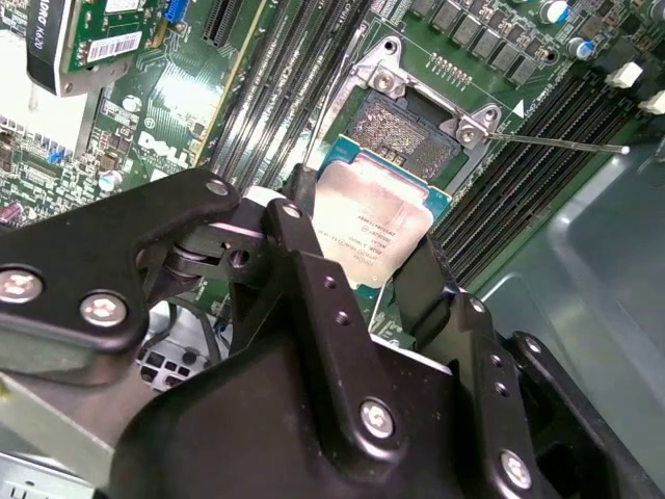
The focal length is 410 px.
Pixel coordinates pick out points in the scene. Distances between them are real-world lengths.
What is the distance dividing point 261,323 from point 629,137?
0.196 metres

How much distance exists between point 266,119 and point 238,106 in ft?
0.046

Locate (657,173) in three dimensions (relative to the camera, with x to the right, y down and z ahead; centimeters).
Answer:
(14.1, -3.2, 17.6)

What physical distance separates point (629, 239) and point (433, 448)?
153 mm

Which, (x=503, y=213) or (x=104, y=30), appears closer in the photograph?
(x=104, y=30)

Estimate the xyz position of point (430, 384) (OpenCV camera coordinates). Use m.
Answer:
(0.021, 0.029, 0.086)

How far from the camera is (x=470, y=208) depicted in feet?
0.695

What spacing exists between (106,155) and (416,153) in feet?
0.511

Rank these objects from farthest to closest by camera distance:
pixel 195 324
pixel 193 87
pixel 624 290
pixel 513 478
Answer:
1. pixel 195 324
2. pixel 193 87
3. pixel 624 290
4. pixel 513 478

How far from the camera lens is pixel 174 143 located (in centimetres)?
20.7

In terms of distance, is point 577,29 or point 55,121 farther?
point 55,121

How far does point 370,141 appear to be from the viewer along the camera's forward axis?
0.198 meters

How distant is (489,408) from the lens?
0.254 feet

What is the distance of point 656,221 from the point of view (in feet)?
0.542

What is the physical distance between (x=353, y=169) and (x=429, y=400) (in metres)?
0.079

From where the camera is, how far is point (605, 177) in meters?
0.200

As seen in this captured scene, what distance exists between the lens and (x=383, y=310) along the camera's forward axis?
258 mm

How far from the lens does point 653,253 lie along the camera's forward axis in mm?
160

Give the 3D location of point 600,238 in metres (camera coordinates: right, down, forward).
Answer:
(0.123, -0.004, 0.186)

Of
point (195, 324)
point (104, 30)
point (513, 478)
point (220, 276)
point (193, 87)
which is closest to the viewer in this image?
point (513, 478)

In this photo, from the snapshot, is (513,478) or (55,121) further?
(55,121)

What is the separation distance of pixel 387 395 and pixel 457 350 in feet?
0.131

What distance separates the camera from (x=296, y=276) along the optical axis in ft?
0.276
